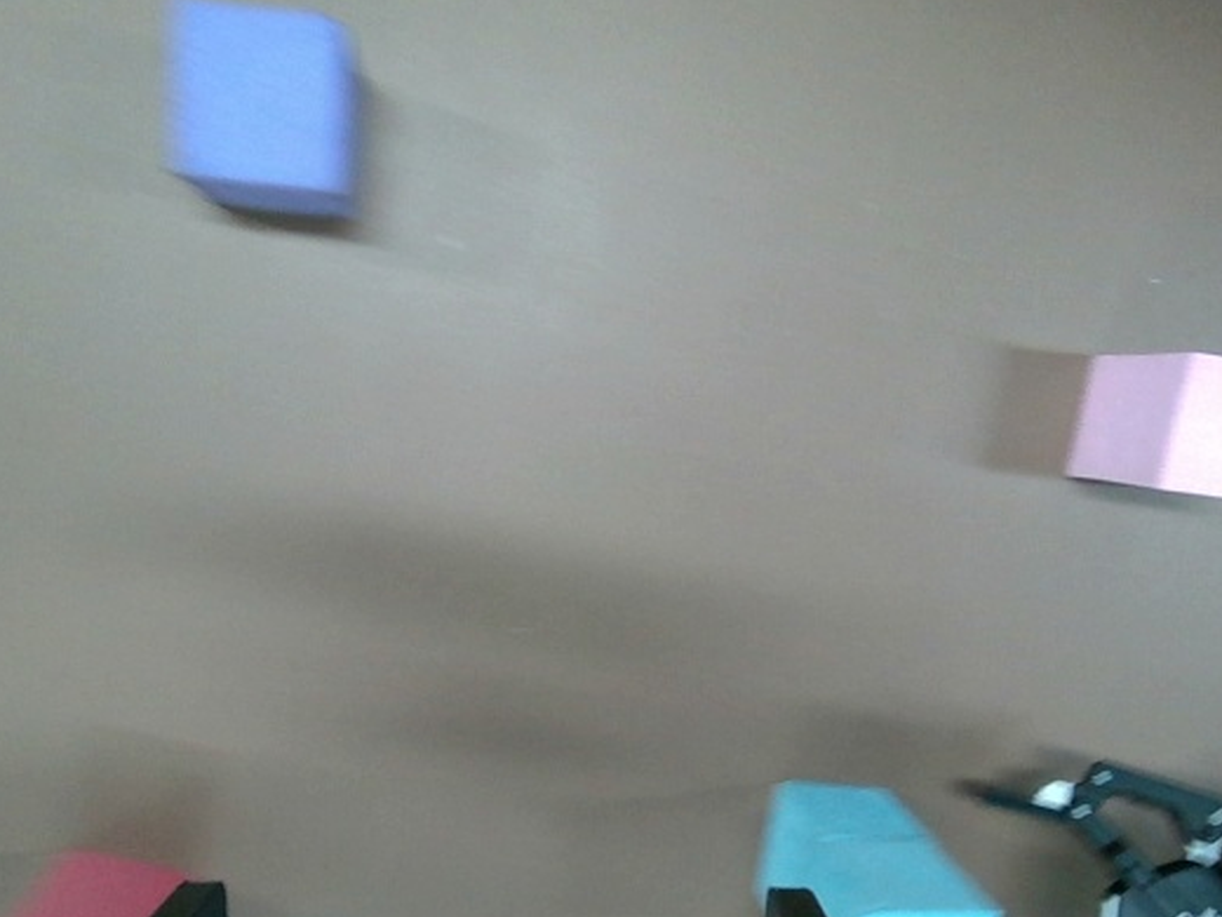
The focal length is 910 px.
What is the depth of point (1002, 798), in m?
0.454
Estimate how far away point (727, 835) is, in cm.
48.0
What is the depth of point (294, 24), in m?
0.319
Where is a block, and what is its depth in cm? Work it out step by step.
Location: (1173, 422)
Opposite edges: (1177, 489), (1195, 354)
Size in pixels = sqrt((1195 - 1177)**2 + (489 - 354)**2) = 136 px
Real size ~ 5.7 cm
Depth = focal length * real size / size in pixels = 910 * 5.7 / 136 = 38.1 cm
